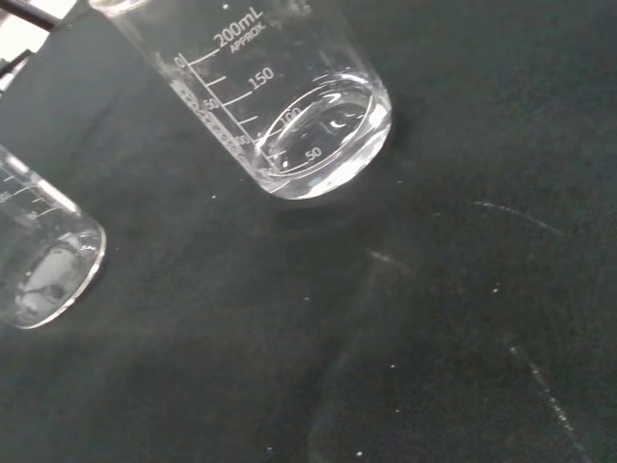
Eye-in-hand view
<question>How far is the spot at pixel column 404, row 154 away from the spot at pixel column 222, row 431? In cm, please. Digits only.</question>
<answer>11.4</answer>
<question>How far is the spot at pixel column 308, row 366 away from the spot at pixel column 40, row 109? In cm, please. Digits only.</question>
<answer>40.3</answer>
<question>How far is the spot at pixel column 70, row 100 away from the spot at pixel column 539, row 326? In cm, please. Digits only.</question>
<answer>41.2</answer>
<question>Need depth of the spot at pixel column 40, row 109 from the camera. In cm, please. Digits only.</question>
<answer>48.6</answer>
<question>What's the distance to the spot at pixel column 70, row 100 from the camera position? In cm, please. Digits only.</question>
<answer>45.7</answer>
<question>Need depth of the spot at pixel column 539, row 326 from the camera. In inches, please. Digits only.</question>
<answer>5.9</answer>
